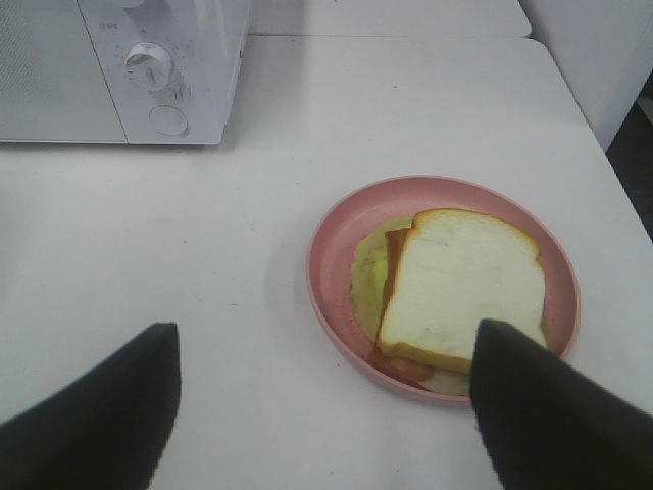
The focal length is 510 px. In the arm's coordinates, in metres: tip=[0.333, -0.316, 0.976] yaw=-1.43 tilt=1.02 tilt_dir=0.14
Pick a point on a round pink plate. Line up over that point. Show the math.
Round pink plate: at (337, 239)
Where the gripper would land: below the image
Offset right in the image ≈ 0.019 m
Offset up in the image ≈ 0.207 m
Image right, in the arm's axes = (cos(yaw), sin(yaw)) = (cos(-1.43), sin(-1.43)) = (0.140, -0.990)
Image up, in the arm's axes = (-sin(yaw), cos(yaw)) = (0.990, 0.140)
Move = offset right × image right + offset up × image up = 0.019 × (0.140, -0.990) + 0.207 × (0.990, 0.140) = (0.208, 0.010) m
Target = tip + move = (0.333, -0.316) + (0.208, 0.010) = (0.541, -0.306) m
Length of the move = √(0.208² + 0.010²) = 0.208 m
Lined up already (within 0.02 m)? 0.208 ≥ 0.02, so no
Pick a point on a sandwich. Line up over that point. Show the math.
Sandwich: at (458, 290)
Where the gripper would land: below the image
Offset right in the image ≈ 0.101 m
Offset up in the image ≈ 0.132 m
Image right, in the arm's axes = (cos(yaw), sin(yaw)) = (cos(-1.43), sin(-1.43)) = (0.140, -0.990)
Image up, in the arm's axes = (-sin(yaw), cos(yaw)) = (0.990, 0.140)
Move = offset right × image right + offset up × image up = 0.101 × (0.140, -0.990) + 0.132 × (0.990, 0.140) = (0.145, -0.082) m
Target = tip + move = (0.333, -0.316) + (0.145, -0.082) = (0.478, -0.398) m
Length of the move = √(0.145² + (-0.082)²) = 0.167 m
Lined up already (within 0.02 m)? 0.167 ≥ 0.02, so no
